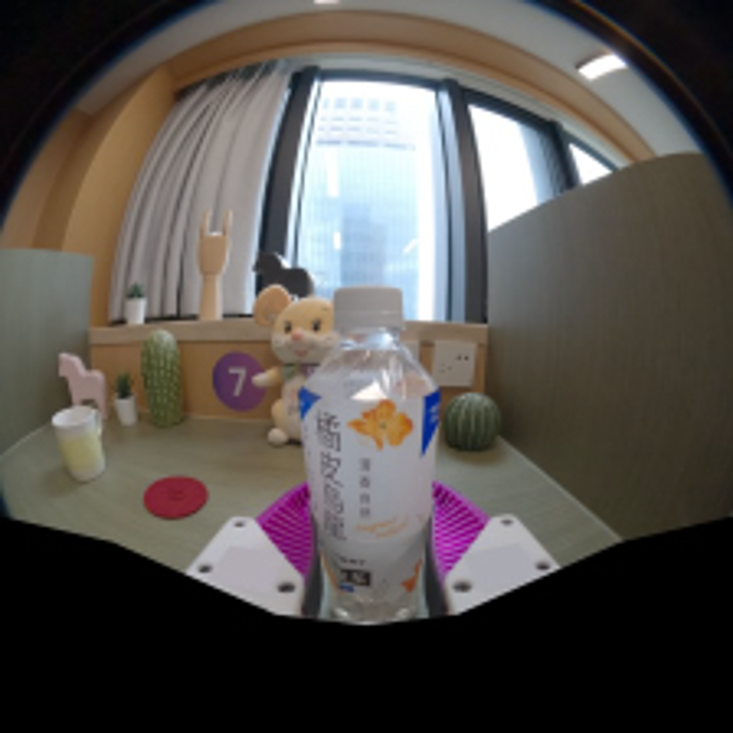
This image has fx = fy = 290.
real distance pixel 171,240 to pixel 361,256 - 744 mm
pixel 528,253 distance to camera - 376 mm
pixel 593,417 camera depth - 248 mm
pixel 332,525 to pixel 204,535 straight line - 210 mm
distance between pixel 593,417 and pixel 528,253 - 269 mm
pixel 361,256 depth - 1117 mm
